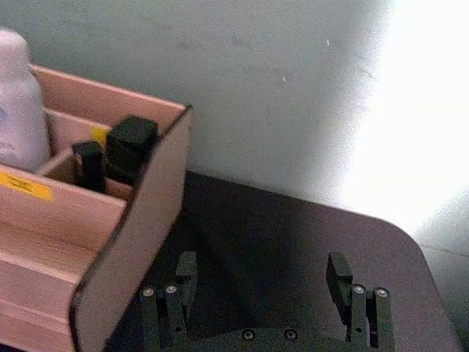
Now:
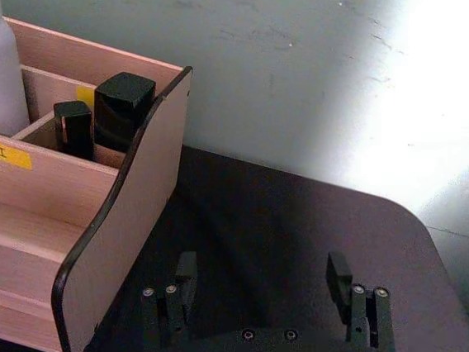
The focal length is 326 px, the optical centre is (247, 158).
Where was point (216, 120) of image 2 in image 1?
[218, 147]
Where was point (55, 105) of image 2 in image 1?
[73, 145]
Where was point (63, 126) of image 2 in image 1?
[79, 163]
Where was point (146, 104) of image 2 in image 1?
[150, 142]
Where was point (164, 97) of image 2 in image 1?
[165, 135]
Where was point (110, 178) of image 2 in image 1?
[119, 209]
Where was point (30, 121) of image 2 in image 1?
[51, 158]
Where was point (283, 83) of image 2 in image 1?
[279, 113]
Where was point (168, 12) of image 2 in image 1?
[172, 53]
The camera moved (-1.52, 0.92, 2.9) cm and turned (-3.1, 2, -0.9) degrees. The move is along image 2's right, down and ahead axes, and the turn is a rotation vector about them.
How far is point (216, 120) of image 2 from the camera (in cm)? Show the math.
Same point in image 1: (218, 147)
Lens distortion: small
With the camera's turn undone = (218, 147) rotated by (3.1, -2, 0.9) degrees = (207, 129)
Disparity in x = 207 - 216 = -9 px, too small to triangulate
Depth: about 41.6 cm
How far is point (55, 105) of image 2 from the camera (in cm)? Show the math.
Same point in image 1: (73, 145)
Lens distortion: small
With the camera's turn undone = (73, 145) rotated by (3.1, -2, 0.9) degrees = (58, 124)
Disparity in y = 124 - 105 = 19 px
Pixels from centre = 124 - 158 = -34 px
Depth = (focal length * move down - pixels from centre * move ahead) / disparity = (326 * 0.92 - (-34) * 2.9) / 19 = (299.92 - (-98.6)) / 19 = 398.52 / 19 = 21.0 cm
